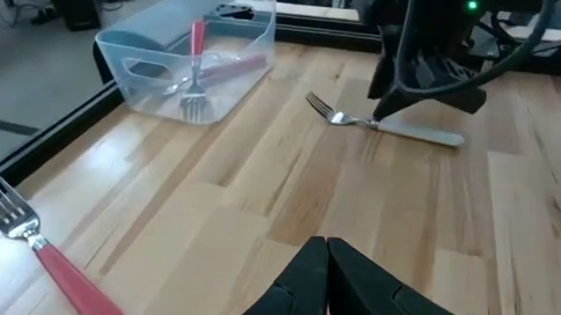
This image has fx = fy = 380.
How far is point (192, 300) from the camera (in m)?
0.251
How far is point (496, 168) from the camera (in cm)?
35.2
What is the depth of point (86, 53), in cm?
267.1
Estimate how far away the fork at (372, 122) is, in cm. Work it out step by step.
Real size: about 16.5 cm
Edges: (311, 105), (457, 146)
Size in pixels = sqrt((457 - 311)^2 + (146 - 105)^2) = 152 px
Depth = focal length * real size / size in pixels = 380 * 16.5 / 152 = 41.2 cm
